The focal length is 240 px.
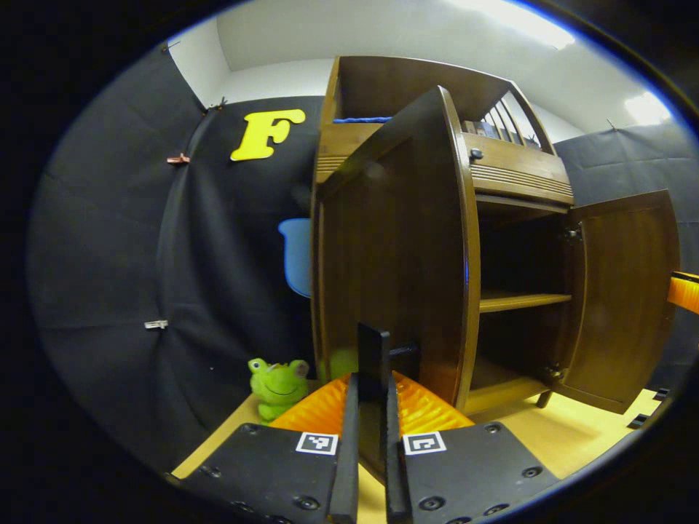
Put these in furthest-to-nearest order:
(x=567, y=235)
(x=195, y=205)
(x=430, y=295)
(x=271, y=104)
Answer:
(x=271, y=104) > (x=195, y=205) > (x=567, y=235) > (x=430, y=295)

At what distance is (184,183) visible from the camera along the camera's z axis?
723mm

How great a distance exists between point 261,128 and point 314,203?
2.567 feet

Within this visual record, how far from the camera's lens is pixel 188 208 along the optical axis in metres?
0.738

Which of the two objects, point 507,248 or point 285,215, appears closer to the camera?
point 507,248

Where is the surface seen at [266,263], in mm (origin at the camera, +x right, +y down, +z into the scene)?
(-306, 7, 823)

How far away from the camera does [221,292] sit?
77.5 cm

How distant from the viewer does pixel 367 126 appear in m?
0.374

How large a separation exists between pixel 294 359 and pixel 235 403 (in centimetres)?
39.8

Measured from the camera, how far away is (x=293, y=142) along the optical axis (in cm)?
84.4

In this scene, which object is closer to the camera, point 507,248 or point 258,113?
point 507,248

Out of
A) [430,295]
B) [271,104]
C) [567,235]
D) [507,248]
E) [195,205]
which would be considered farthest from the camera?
[271,104]

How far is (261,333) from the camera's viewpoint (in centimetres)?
81.0

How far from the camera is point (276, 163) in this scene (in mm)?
826

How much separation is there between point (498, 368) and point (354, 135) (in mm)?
808

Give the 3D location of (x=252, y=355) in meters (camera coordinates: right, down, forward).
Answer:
(-0.393, 0.415, 0.800)

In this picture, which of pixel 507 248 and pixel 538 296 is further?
pixel 507 248

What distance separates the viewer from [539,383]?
37.4 cm

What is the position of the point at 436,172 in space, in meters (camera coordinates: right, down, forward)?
(0.059, -0.072, 0.143)

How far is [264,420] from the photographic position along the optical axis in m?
0.437

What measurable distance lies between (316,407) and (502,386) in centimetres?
60.4

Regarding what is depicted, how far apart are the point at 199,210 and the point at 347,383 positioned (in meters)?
0.910

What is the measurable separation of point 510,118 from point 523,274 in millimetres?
619
